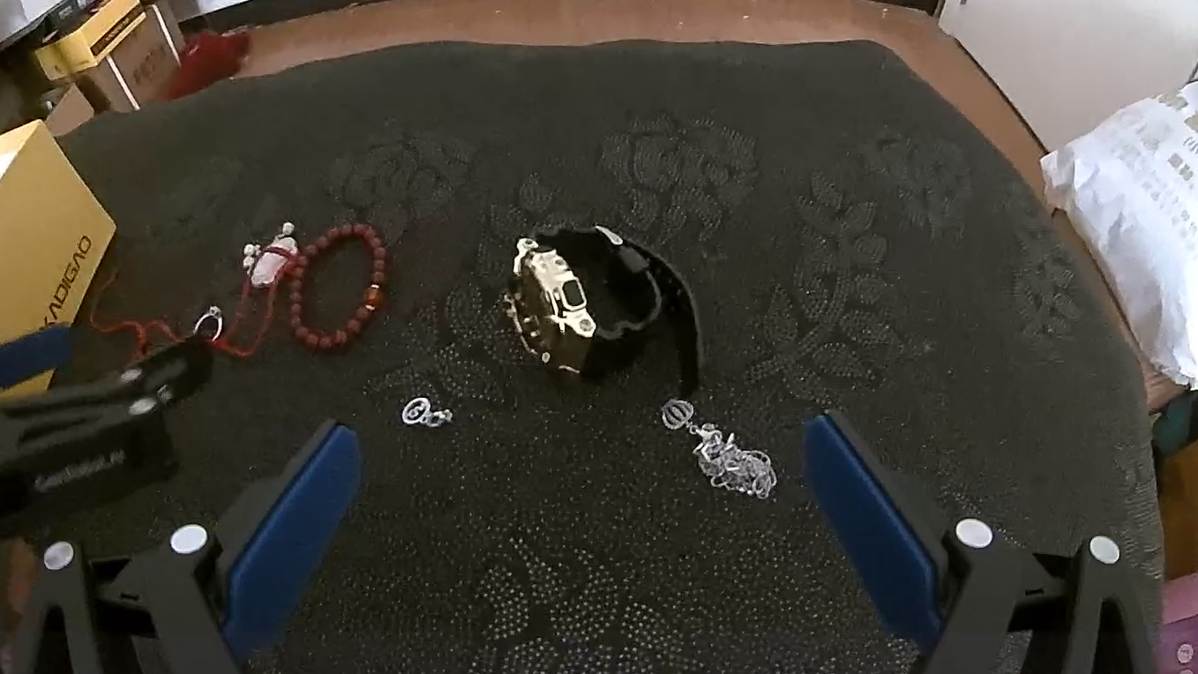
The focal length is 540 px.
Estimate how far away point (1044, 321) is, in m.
0.227
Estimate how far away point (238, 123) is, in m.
0.337
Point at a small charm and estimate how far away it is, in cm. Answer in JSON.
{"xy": [730, 467], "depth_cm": 19.1}
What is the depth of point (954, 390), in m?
0.208
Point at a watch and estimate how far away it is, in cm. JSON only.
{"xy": [553, 316], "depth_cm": 19.2}
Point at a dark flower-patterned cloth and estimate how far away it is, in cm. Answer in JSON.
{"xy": [538, 631], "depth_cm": 16.0}
